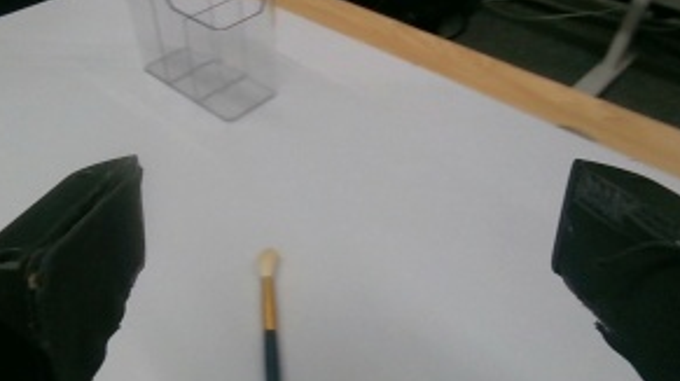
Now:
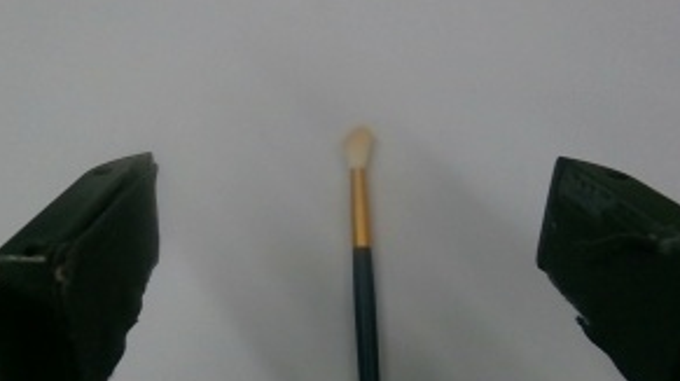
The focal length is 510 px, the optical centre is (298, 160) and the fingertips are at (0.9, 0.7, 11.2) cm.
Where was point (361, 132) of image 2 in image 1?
[269, 252]
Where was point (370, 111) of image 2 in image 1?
[277, 236]
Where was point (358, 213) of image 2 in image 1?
[267, 308]
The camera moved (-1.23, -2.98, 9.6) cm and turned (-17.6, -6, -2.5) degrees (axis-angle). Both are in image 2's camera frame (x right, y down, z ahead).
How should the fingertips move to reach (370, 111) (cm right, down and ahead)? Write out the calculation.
Match in image 1: (277, 236)
Lens distortion: small
With the camera's turn undone = (277, 236) rotated by (17.6, 6, 2.5) degrees = (331, 78)
Shift in x = 331 - 370 = -39 px
Pixels from centre = 331 - 298 = 33 px
Depth = (focal length * move right - pixels from centre * move ahead) / shift = (510 * (-1.23) - 33 * 9.6) / (-39) = (-627.3 - 316.8) / (-39) = -944.1 / (-39) = 24.2 cm
Right of the camera = (x - centre x) * depth / focal length = (370 - 298) * 24.2 / 510 = 3.4 cm
Down from the camera = (y - centre y) * depth / focal length = (111 - 160) * 24.2 / 510 = -2.3 cm
Offset = (right, down, depth) - fingertips = (3.4, -2.3, 24.2) - (0.9, 0.7, 11.2) = (2.5, -3.0, 13.0) cm
Between the fingers? no
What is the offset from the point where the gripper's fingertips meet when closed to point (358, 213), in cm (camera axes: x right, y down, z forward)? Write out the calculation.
Match in image 1: (267, 308)
Lens distortion: small
With the camera's turn undone = (267, 308) rotated by (17.6, 6, 2.5) degrees = (318, 147)
Shift in y = 147 - 213 = -66 px
Pixels from centre = 147 - 160 = -13 px
Depth = (focal length * move down - pixels from centre * move ahead) / shift = (510 * (-2.98) - (-13) * 9.6) / (-66) = (-1519.8 - (-124.8)) / (-66) = -1395 / (-66) = 21.1 cm
Right of the camera = (x - centre x) * depth / focal length = (358 - 298) * 21.1 / 510 = 2.5 cm
Down from the camera = (y - centre y) * depth / focal length = (213 - 160) * 21.1 / 510 = 2.2 cm
Offset = (right, down, depth) - fingertips = (2.5, 2.2, 21.1) - (0.9, 0.7, 11.2) = (1.6, 1.5, 9.9) cm
Between the fingers? no
